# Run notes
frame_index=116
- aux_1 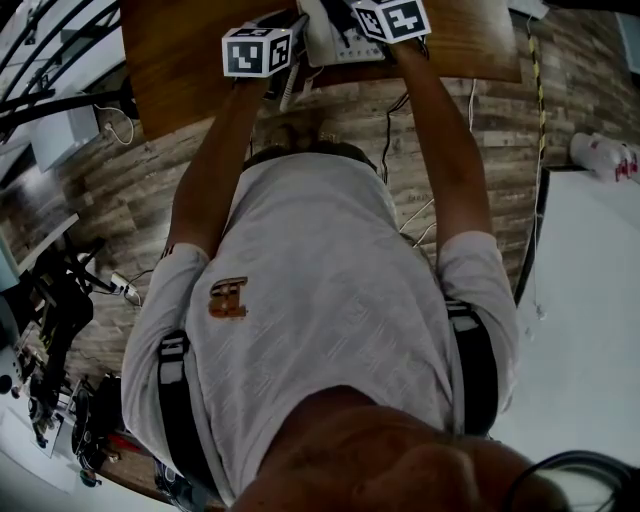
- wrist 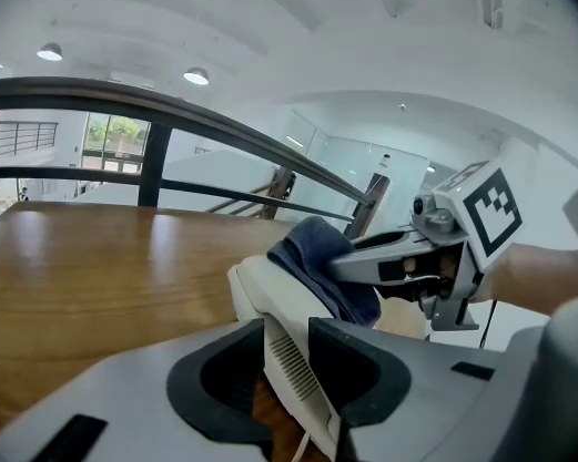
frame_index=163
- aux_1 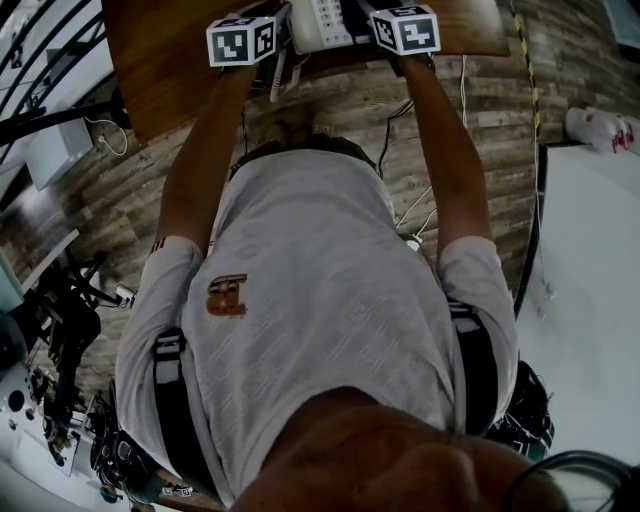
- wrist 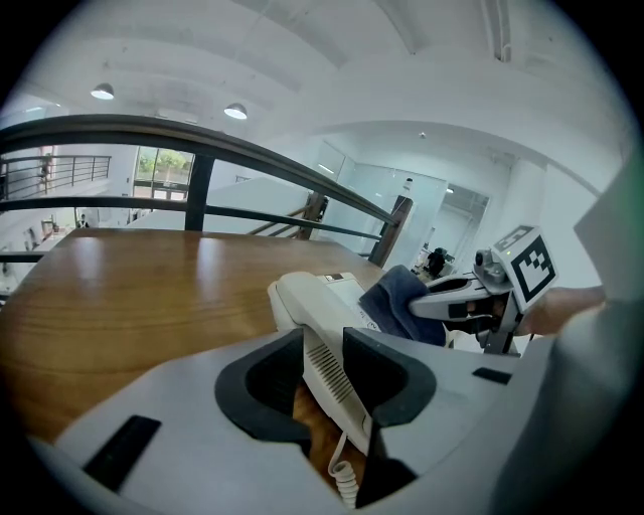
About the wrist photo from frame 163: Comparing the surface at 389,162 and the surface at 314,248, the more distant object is the surface at 389,162.
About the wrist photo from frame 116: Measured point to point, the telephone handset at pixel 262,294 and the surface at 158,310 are 14.8 centimeters apart.
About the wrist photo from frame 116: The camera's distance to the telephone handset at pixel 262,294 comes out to 13.2 centimeters.
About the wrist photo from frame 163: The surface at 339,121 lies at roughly 250.9 centimeters from the camera.
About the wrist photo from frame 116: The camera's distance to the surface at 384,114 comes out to 368.8 centimeters.
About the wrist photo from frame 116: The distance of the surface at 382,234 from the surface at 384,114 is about 531.1 centimeters.
